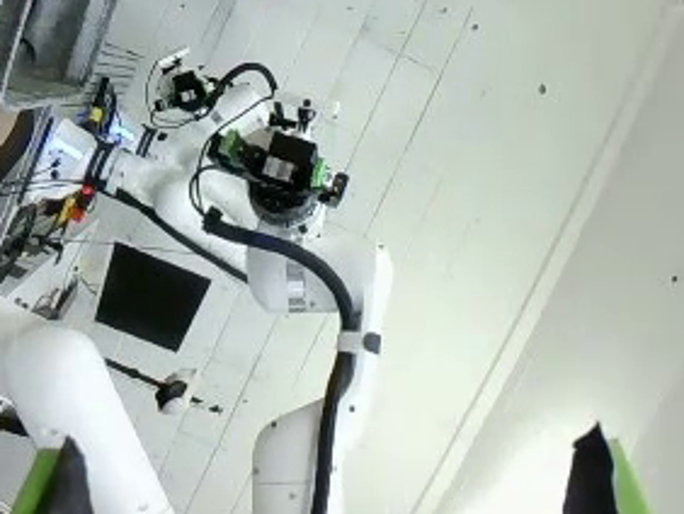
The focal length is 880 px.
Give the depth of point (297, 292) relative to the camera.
107.6 cm
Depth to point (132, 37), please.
368.7 cm
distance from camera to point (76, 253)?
294.9 cm
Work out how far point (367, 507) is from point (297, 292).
324.6 cm
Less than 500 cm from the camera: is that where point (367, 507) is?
yes
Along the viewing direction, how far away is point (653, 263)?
316.8 cm
